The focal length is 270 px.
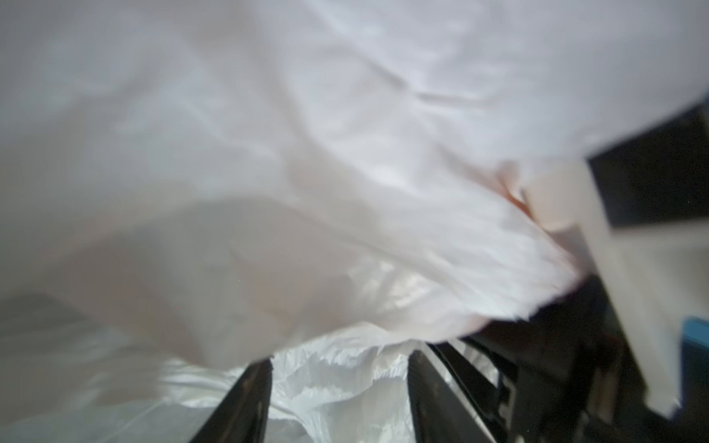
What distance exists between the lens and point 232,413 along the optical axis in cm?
6.6

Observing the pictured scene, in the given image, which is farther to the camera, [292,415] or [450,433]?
[292,415]

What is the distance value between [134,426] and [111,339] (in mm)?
42

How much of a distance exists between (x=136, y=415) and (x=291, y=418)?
0.079 meters

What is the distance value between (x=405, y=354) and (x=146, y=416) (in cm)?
14.7

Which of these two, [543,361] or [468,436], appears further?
[543,361]

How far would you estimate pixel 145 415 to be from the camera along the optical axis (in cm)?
11.0

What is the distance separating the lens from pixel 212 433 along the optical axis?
0.060m

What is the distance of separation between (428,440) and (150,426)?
0.117 meters

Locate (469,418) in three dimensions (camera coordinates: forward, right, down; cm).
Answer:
(6.7, 2.7, 4.4)

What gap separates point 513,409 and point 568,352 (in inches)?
1.37

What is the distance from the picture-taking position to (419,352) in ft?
0.299

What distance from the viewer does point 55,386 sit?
8.8cm

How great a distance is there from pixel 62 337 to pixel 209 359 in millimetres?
50

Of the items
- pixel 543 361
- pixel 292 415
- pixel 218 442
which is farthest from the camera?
pixel 292 415

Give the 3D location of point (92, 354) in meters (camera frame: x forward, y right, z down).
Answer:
(0.093, -0.095, 0.045)

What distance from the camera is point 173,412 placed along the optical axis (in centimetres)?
11.7

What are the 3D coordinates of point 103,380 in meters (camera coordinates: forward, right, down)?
(0.096, -0.095, 0.056)

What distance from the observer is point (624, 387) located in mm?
104

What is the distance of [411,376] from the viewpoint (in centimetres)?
9.3

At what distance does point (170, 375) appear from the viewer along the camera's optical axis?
111 mm

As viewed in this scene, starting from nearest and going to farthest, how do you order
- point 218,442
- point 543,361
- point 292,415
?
point 218,442 < point 543,361 < point 292,415
